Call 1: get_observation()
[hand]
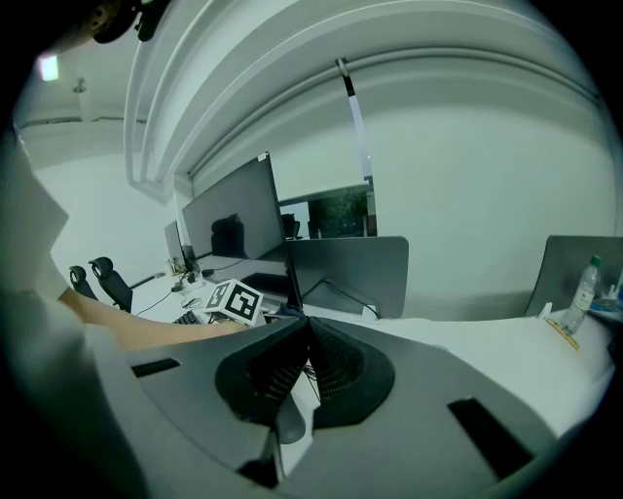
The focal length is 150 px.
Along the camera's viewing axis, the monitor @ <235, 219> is 36.4 cm out.
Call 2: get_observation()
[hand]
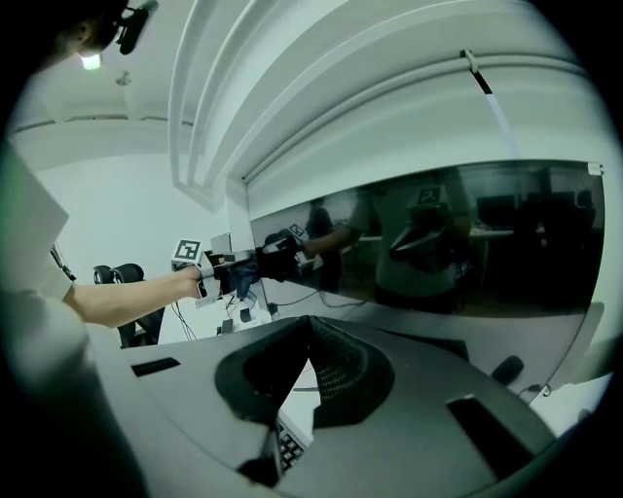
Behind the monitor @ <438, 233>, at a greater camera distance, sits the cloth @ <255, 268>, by 25.6 cm.
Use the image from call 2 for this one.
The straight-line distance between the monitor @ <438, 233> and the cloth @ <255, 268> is 38.1 cm.
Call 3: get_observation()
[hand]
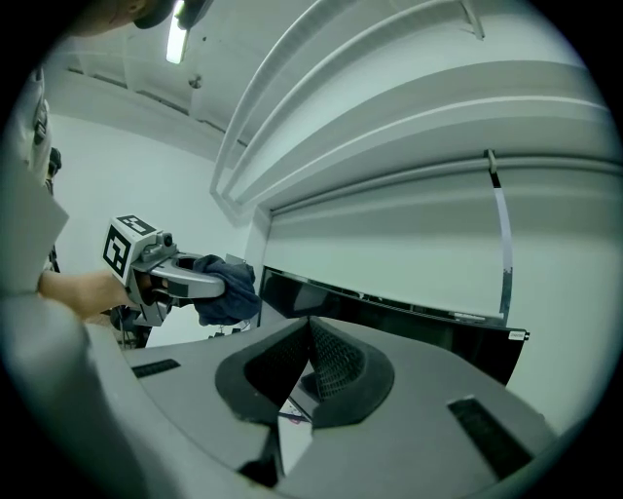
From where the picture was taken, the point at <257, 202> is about 156.2 cm away.
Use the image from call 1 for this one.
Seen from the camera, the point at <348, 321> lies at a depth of 41.1 cm.
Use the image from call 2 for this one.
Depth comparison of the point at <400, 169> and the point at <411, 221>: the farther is the point at <400, 169>.
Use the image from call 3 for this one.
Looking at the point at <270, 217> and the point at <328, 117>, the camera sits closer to the point at <328, 117>.
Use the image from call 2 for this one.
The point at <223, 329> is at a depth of 53.0 cm.
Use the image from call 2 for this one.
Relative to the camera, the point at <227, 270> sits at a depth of 34.7 cm.
